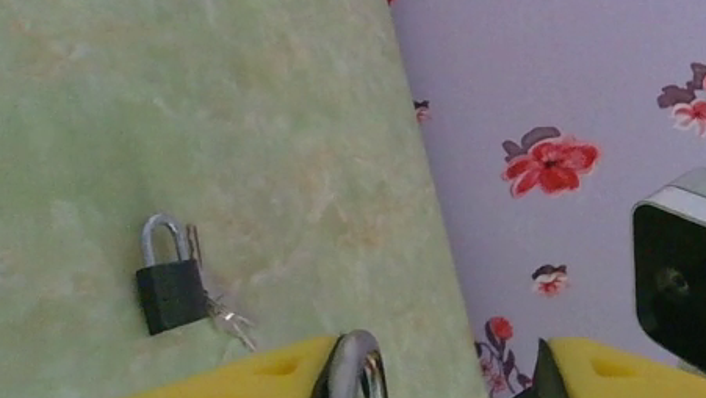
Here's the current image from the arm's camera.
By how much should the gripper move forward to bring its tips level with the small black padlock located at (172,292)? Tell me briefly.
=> Around 5.0 inches forward.
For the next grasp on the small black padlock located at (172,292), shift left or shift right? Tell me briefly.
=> The small black padlock located at (172,292)? left.
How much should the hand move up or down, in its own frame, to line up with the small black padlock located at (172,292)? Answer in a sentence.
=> Shift 4.5 inches down.
